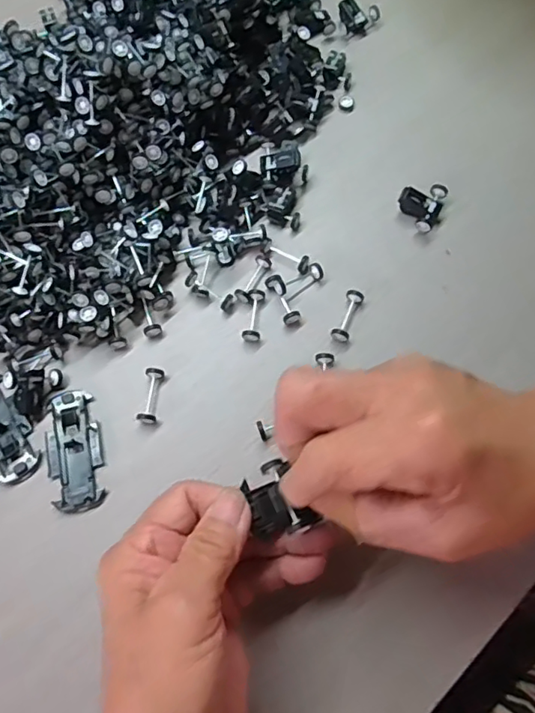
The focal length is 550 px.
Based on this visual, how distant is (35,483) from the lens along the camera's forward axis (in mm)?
303

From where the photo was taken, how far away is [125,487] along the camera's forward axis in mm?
304

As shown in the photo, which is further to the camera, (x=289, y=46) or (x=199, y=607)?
(x=289, y=46)

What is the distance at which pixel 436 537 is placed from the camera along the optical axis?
0.668ft

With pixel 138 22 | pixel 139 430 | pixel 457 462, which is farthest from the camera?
pixel 138 22

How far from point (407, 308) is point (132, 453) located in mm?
181

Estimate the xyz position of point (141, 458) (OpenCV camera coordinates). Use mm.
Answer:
(-70, 56, 309)

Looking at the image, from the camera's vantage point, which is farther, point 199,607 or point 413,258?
point 413,258

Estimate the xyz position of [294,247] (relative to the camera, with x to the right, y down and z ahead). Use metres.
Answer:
(0.017, -0.071, 0.351)

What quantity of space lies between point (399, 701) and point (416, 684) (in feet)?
0.04

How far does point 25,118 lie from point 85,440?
0.621ft

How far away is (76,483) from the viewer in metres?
0.30

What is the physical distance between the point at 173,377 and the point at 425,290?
162 millimetres

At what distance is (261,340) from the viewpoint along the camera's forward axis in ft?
1.09

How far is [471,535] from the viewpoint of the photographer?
0.654ft

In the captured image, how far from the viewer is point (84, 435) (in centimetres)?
31.2

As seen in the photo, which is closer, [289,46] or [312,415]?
[312,415]

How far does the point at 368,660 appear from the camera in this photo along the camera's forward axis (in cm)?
27.4

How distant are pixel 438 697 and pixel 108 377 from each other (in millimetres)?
233

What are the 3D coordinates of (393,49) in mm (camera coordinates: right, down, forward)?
(96, -236, 410)

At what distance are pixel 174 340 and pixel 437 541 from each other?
0.19 metres

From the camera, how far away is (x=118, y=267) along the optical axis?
32.2 cm

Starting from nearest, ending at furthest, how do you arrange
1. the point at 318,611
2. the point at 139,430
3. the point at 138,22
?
the point at 318,611, the point at 139,430, the point at 138,22
